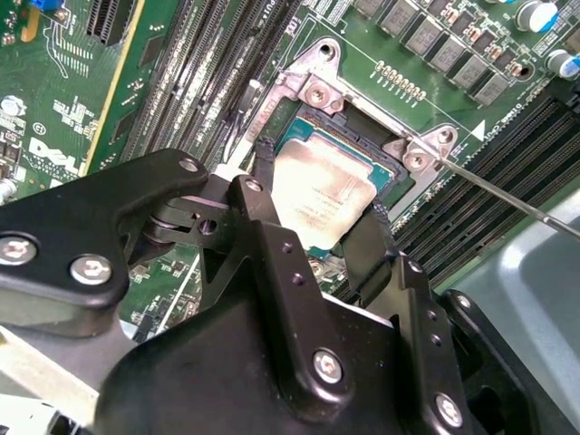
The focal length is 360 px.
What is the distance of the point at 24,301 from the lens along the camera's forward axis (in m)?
0.054

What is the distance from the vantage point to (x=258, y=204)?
0.100 m

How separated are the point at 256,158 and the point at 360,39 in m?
0.053

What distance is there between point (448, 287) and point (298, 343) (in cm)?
14.4

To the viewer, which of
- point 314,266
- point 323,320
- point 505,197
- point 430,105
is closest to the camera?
point 323,320

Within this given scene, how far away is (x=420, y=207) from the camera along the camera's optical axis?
0.158 m

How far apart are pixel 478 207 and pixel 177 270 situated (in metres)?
0.149

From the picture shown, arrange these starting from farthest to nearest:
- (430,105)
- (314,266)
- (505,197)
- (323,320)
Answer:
(314,266) → (430,105) → (505,197) → (323,320)

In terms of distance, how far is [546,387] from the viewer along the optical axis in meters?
0.126

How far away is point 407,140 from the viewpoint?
0.446 feet

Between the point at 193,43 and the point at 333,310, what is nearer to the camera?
the point at 333,310

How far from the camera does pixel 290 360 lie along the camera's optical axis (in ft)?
0.198

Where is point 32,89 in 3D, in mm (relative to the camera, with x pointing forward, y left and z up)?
(137, 99, 49)

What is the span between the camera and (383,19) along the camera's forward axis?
0.113m

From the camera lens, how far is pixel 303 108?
13.1cm

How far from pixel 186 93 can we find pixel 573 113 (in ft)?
0.455

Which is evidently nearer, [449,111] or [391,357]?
[391,357]

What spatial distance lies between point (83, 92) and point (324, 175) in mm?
98

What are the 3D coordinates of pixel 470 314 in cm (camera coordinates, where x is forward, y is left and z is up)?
(10.5, -5.4, -2.9)

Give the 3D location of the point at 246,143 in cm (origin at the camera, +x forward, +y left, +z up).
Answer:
(14.3, 1.7, 2.9)

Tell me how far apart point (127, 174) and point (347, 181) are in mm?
80

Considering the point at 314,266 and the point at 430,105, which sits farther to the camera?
the point at 314,266

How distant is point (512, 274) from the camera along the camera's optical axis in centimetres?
16.0
